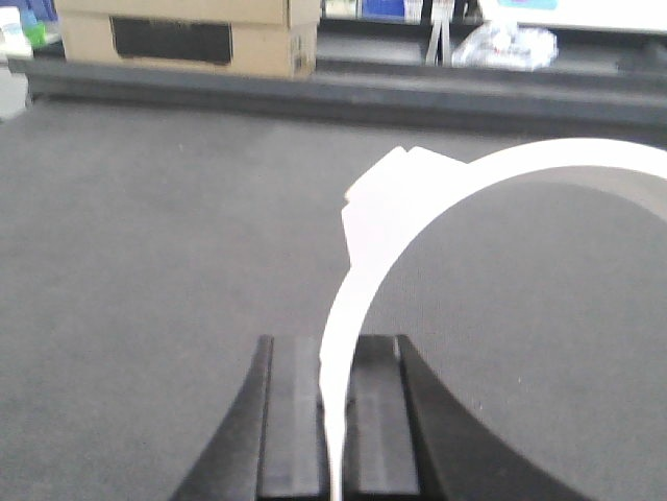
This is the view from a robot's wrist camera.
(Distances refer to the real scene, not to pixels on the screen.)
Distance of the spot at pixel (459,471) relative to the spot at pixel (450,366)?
Looks like 46.2 cm.

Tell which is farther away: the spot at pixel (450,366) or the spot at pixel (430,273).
The spot at pixel (430,273) is further away.

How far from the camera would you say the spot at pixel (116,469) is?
The depth is 42.0 cm.

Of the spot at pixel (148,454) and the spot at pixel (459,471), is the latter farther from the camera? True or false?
False

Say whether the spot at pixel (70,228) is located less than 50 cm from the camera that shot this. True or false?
False

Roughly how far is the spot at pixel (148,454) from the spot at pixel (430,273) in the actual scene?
Looks like 36.3 cm.

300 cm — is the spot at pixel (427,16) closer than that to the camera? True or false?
True

